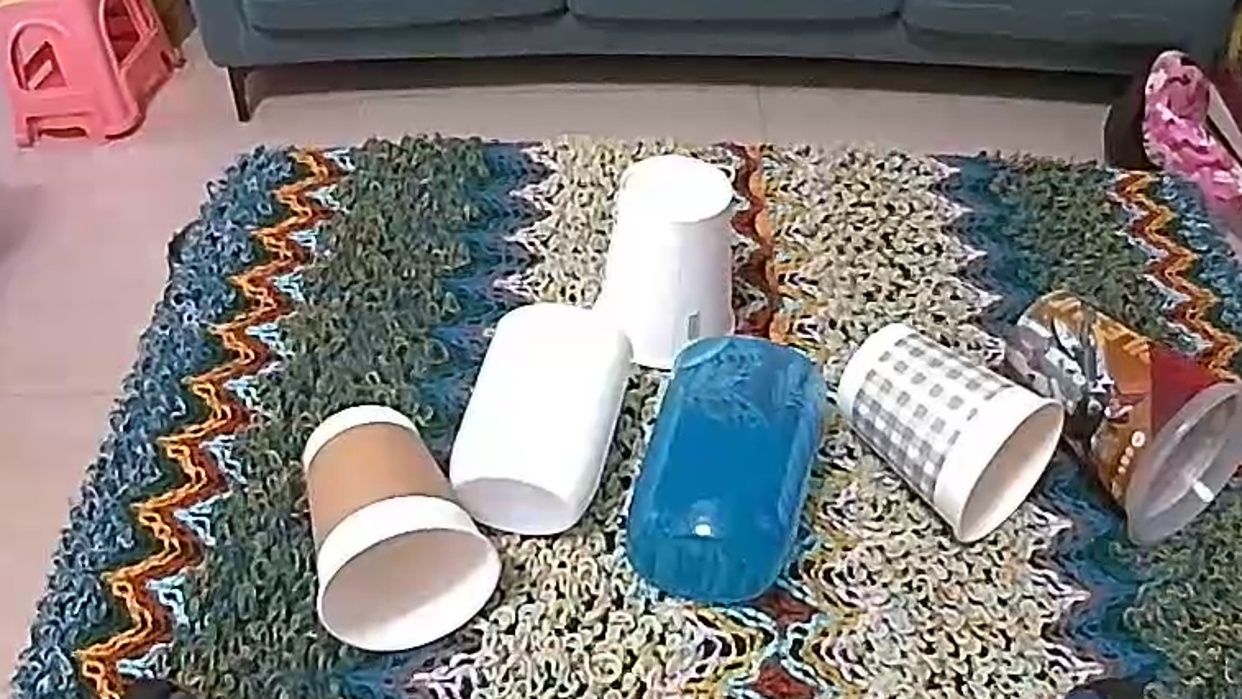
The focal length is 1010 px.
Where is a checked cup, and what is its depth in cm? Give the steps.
Position in the image: (949, 429)
Endpoints: (895, 469), (993, 372)
Size in the image = sqrt((993 - 895)^2 + (469 - 372)^2) = 138 px
Physical size ≈ 5.8 cm
Distance = focal length * physical size / size in the image = 1010 * 5.8 / 138 = 42.4 cm
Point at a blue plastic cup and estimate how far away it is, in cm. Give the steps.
Position in the image: (722, 465)
Endpoints: (698, 603), (753, 336)
Size in the image = sqrt((753 - 698)^2 + (603 - 336)^2) = 273 px
Physical size ≈ 11.5 cm
Distance = focal length * physical size / size in the image = 1010 * 11.5 / 273 = 42.5 cm
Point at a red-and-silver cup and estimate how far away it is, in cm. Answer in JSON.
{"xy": [1141, 415], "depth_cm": 39.3}
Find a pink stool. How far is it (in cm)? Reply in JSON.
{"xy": [79, 43], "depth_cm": 168.5}
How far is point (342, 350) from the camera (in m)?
0.506
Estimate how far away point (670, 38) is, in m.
1.658
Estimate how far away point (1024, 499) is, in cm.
44.3
